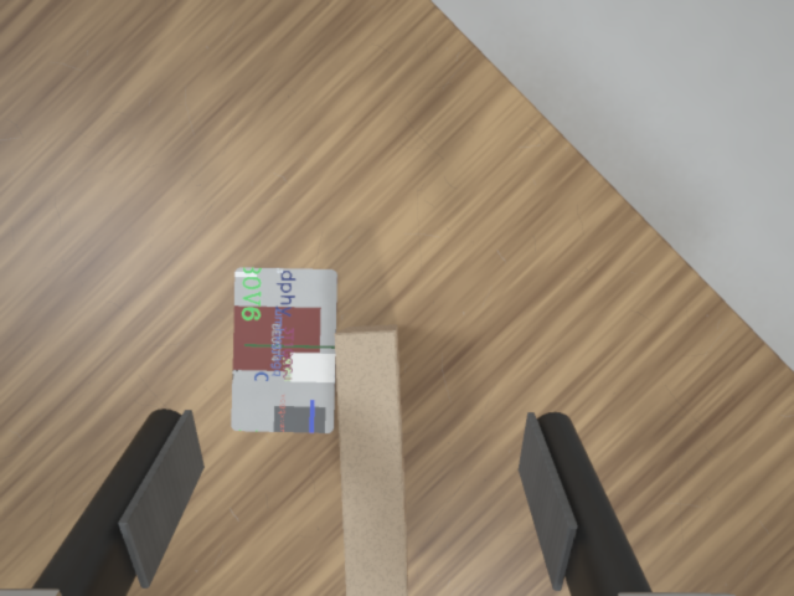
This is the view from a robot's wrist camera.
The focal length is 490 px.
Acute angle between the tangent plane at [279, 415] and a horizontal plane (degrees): 0
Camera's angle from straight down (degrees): 1
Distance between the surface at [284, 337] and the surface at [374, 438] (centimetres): 8.3
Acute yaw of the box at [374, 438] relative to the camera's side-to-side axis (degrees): 87
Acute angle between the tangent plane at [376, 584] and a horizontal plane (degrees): 0
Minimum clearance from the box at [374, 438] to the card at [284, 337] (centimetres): 0.7
